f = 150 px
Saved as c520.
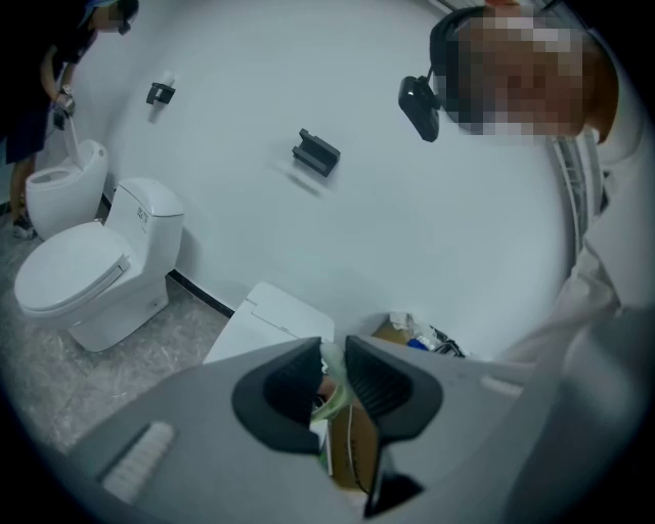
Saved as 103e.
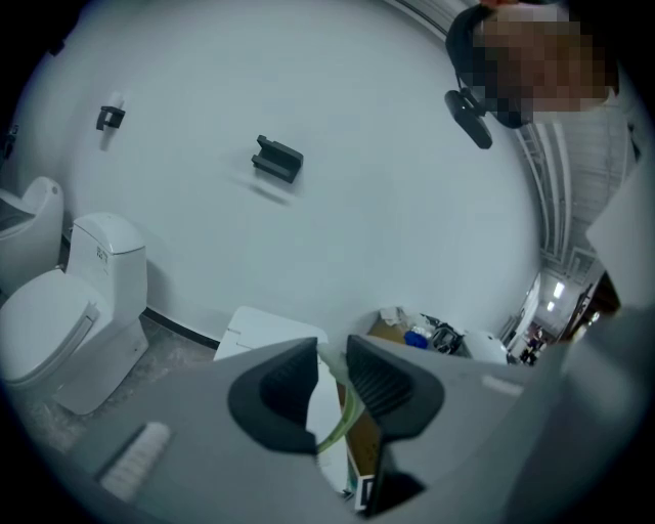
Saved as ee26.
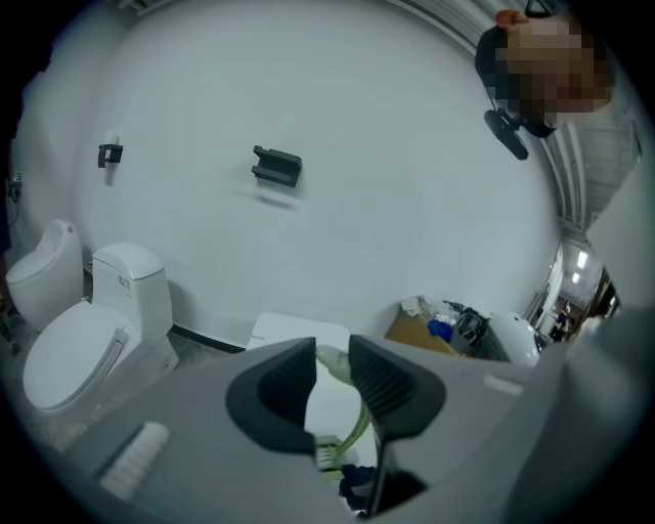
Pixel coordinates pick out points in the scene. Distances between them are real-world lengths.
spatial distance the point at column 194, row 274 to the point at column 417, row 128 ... 130.2 cm
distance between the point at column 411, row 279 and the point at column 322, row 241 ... 52.9 cm
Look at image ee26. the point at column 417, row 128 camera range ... 52.7 cm
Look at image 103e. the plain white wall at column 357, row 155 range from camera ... 56.5 cm
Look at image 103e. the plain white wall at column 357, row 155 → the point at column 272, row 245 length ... 52.7 cm
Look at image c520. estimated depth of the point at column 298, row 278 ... 78.7 cm
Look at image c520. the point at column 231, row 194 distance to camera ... 62.8 cm
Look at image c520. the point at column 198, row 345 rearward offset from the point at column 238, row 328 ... 22.0 cm
